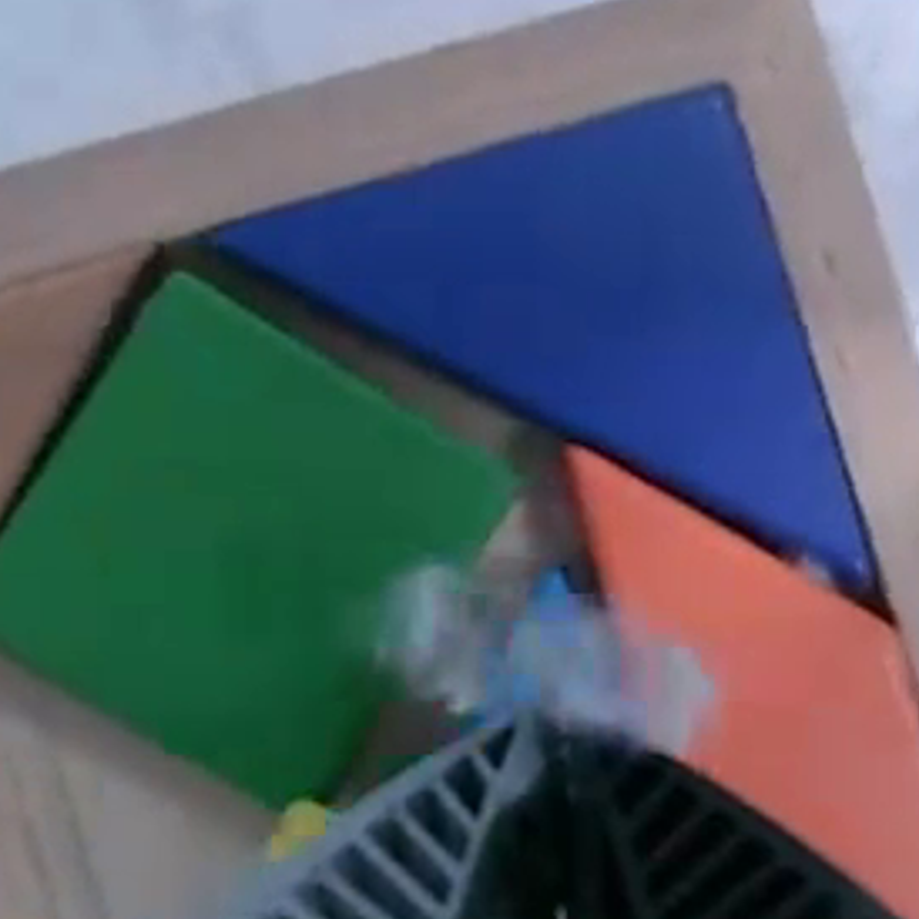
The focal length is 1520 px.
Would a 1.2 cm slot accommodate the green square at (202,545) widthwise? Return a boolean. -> false
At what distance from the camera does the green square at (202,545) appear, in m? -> I'd say 0.120 m.
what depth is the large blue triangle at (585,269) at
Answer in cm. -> 12.4 cm from the camera.
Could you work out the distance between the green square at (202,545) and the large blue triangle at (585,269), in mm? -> 38 mm or so.
